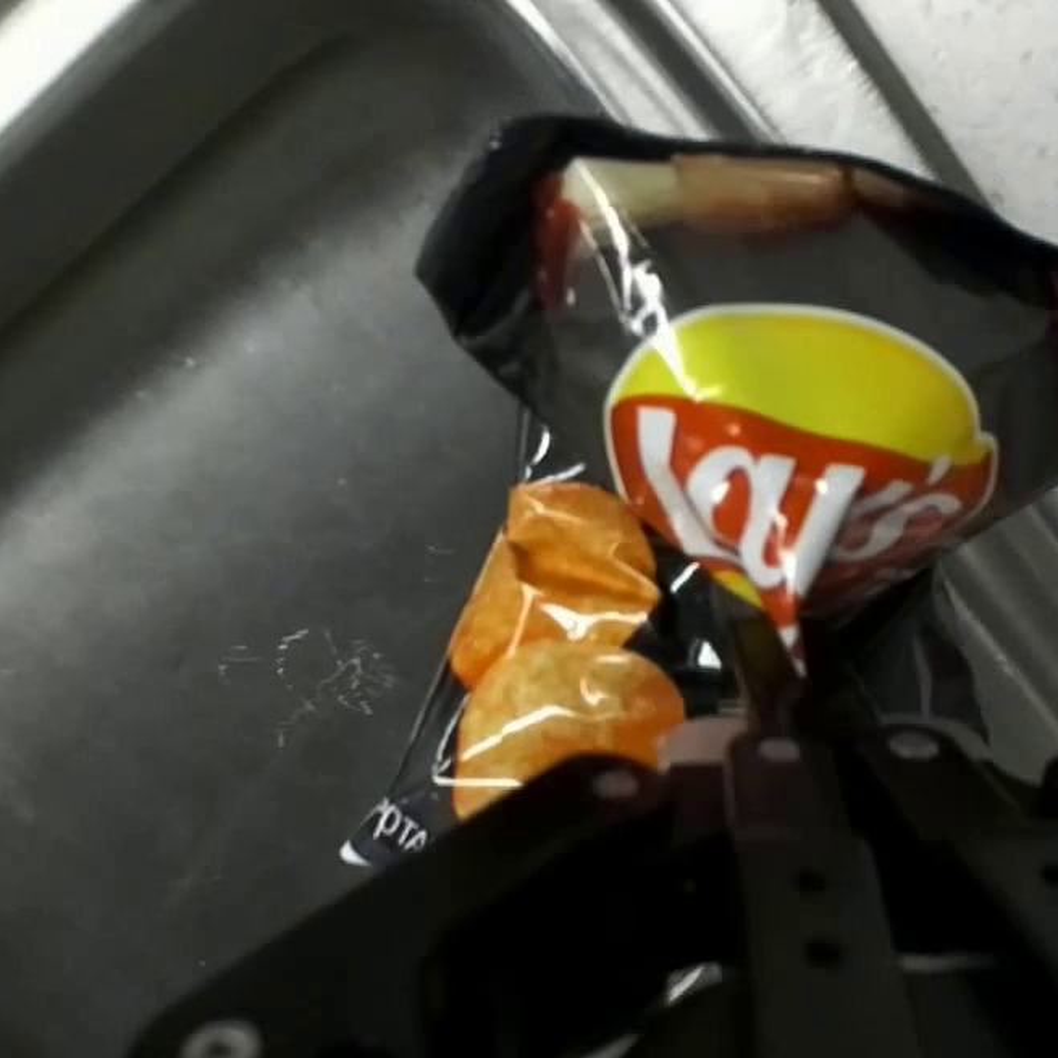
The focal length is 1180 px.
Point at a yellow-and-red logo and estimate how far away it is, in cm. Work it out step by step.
Position in the image: (801, 446)
Edges: (681, 316), (915, 569)
Span in the image = √((915 - 681)² + (569 - 316)²) = 345 px
Real span ≈ 4.5 cm
Depth = focal length × real span / span in the image = 1180 × 4.5 / 345 = 15.4 cm
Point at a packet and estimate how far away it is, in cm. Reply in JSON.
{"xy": [822, 365], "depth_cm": 14.3}
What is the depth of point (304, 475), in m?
0.394
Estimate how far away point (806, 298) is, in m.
0.144
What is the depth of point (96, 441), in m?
0.389
